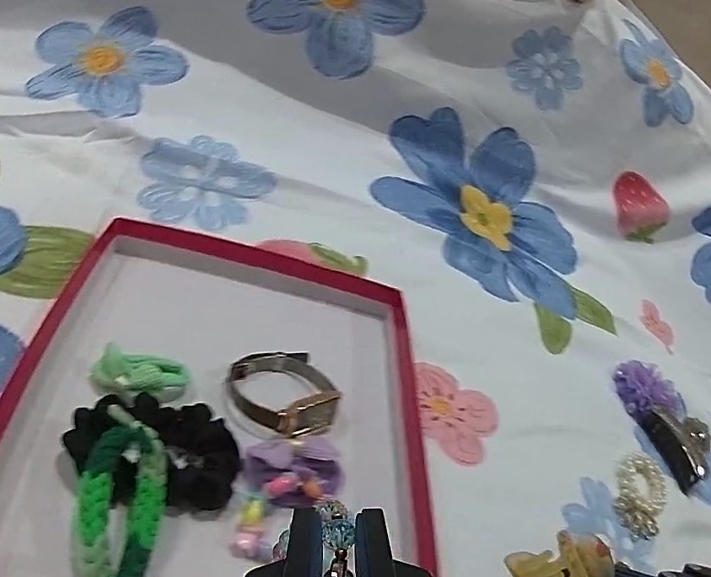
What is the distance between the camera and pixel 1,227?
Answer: Looking through the camera, pixel 1,227 is about 28.8 cm away.
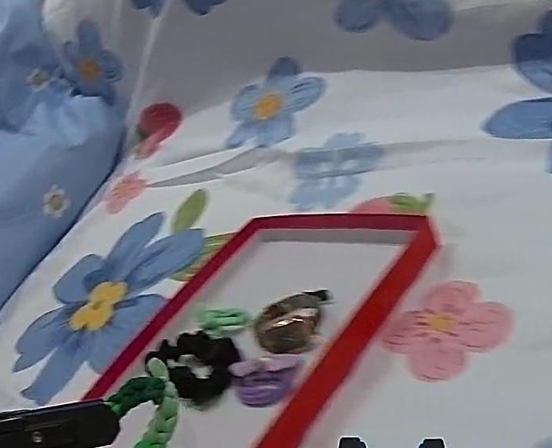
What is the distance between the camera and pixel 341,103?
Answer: Looking through the camera, pixel 341,103 is about 56.5 cm away.
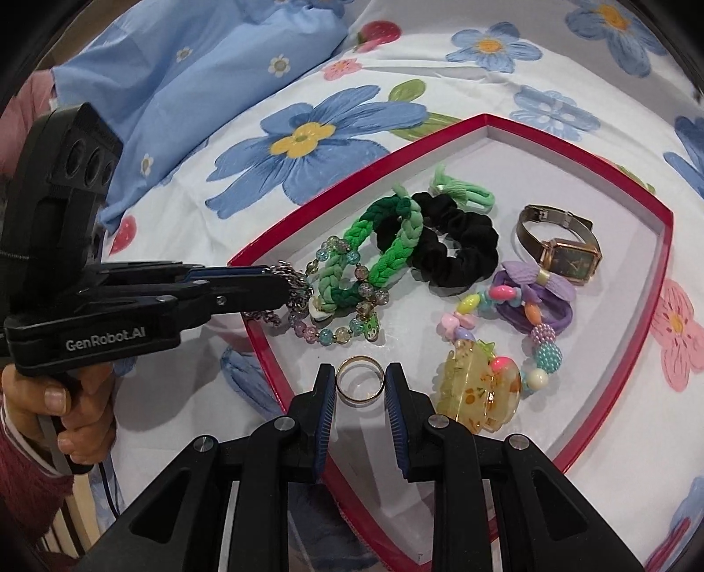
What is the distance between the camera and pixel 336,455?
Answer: Looking through the camera, pixel 336,455 is about 11.3 cm away.
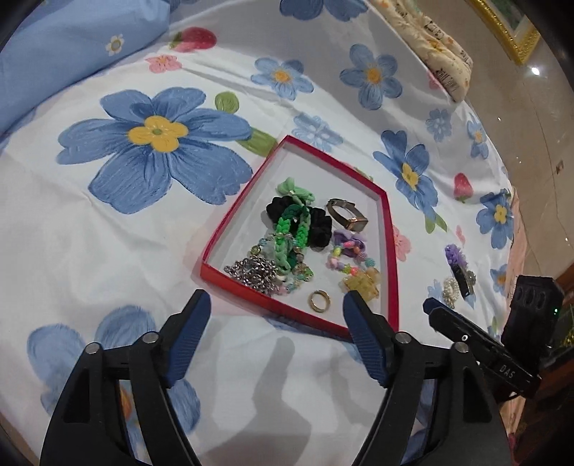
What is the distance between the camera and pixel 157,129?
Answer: Looking through the camera, pixel 157,129 is about 24.7 cm away.
